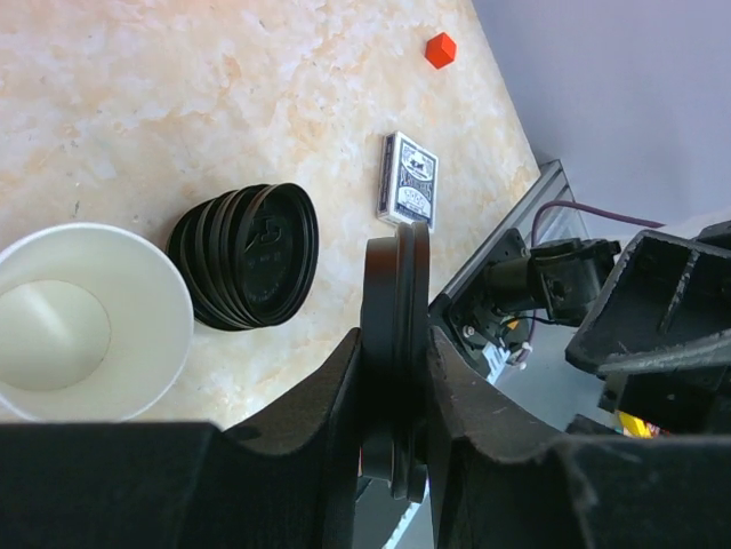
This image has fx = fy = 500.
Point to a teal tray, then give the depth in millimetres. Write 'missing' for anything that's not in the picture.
missing
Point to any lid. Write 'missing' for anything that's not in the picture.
[396, 275]
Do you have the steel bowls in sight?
no
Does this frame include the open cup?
yes
